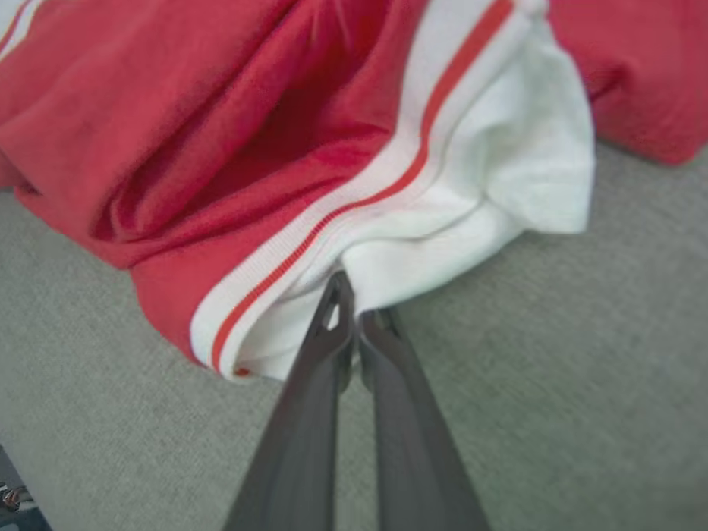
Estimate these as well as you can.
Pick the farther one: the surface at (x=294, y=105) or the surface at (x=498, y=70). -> the surface at (x=294, y=105)
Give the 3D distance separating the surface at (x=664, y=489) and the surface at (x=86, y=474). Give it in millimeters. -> about 200 mm
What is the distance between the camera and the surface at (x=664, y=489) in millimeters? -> about 98 mm
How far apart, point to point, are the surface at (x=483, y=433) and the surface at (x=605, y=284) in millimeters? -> about 58 mm
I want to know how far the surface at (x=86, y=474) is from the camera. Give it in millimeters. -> about 145 mm
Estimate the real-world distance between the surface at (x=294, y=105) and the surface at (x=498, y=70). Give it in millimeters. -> about 57 mm
